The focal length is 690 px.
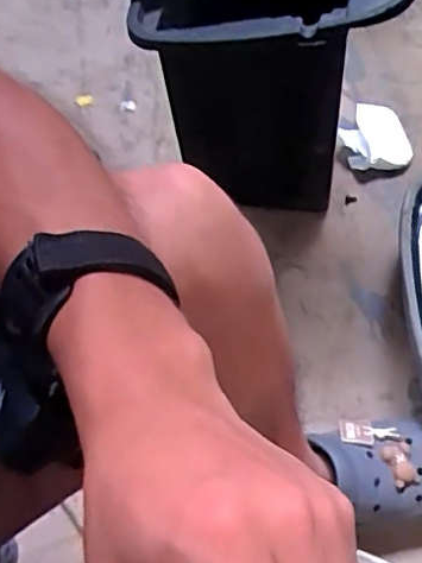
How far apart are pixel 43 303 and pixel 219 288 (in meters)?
0.11

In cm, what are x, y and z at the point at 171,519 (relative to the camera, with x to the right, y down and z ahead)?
(-1.0, 6.4, 19.2)

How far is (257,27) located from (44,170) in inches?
14.35

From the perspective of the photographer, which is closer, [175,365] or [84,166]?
[175,365]

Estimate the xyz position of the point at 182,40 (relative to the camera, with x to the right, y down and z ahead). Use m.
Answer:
(-0.026, -0.226, 0.647)

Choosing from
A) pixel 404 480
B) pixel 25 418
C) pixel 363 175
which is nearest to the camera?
pixel 25 418

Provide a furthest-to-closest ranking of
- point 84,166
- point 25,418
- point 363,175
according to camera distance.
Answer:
point 363,175 > point 84,166 > point 25,418

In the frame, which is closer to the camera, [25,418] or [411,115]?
[25,418]

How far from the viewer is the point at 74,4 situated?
44.17 inches

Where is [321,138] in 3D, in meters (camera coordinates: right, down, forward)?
(0.125, -0.162, 0.769)

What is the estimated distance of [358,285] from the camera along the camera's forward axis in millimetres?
850

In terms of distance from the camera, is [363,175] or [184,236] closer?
[184,236]

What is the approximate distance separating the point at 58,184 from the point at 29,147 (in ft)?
0.08

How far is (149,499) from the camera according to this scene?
203 millimetres

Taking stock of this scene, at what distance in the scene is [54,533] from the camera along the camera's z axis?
74.1 centimetres

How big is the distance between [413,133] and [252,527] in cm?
83.0

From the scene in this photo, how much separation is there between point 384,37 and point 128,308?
899 millimetres

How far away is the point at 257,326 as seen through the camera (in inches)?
15.62

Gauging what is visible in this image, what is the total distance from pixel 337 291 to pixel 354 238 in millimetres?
87

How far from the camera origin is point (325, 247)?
88.8 cm

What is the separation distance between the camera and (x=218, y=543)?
181mm

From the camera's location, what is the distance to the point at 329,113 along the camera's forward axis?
73.4 centimetres

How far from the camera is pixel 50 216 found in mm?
306
